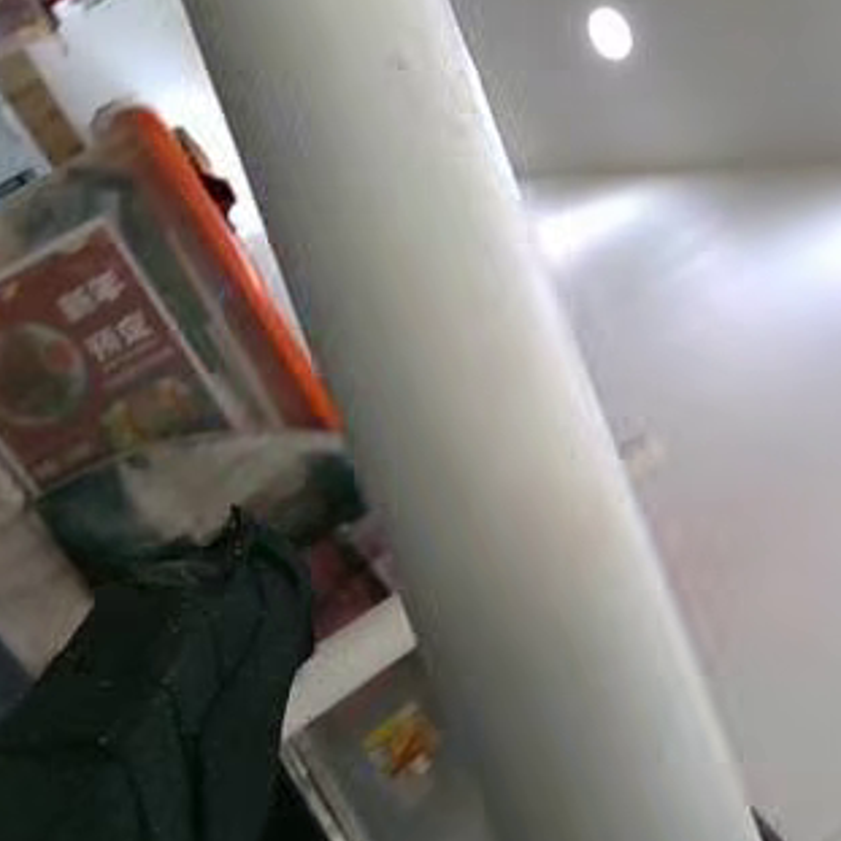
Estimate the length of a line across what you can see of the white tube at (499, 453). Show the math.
Physical size ≈ 2.2 cm
Endpoints: (374, 501), (599, 416)
Apparent size = √((599 − 374)² + (501 − 416)²) = 241 px
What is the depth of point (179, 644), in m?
0.08
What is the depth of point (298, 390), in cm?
107.4
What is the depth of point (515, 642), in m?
0.08
